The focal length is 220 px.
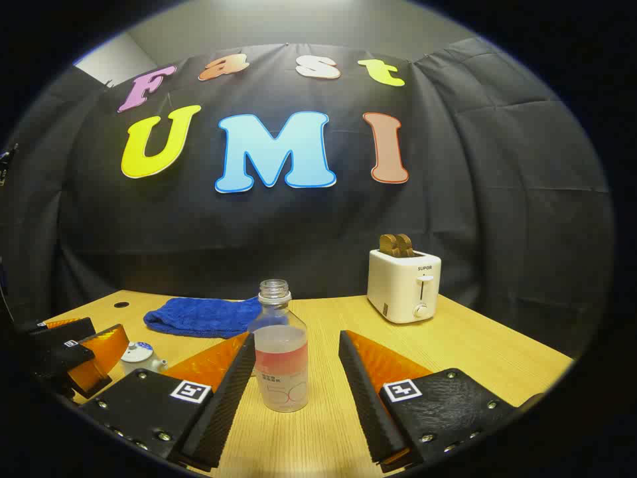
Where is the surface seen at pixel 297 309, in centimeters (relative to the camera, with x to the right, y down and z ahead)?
(-5.2, 21.1, 53.2)

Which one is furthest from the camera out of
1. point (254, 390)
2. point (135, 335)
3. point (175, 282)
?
point (175, 282)

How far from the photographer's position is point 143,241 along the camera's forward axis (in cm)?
54.4

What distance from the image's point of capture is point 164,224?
55.8cm

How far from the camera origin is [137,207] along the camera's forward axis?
53.2 cm

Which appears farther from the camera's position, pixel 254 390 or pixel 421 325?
pixel 421 325

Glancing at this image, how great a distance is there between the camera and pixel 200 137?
1.846 ft

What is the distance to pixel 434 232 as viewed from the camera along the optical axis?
2.082ft

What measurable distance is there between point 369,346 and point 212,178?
65.0 cm

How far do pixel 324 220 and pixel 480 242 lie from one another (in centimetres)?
60.3

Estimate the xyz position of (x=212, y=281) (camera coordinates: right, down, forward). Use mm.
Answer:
(-328, 149, 590)

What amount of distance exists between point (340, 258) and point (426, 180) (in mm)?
421

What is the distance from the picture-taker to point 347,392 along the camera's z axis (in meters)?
0.212

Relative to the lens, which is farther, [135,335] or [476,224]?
[476,224]

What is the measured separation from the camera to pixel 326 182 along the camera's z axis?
1.997ft

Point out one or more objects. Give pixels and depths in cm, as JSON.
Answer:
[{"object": "toaster", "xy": [404, 285], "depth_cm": 39.4}, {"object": "teapot", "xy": [139, 356], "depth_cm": 15.7}, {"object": "bottle", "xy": [283, 348], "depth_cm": 16.0}]

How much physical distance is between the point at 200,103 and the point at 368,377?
3.071 feet

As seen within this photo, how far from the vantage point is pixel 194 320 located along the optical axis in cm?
36.9
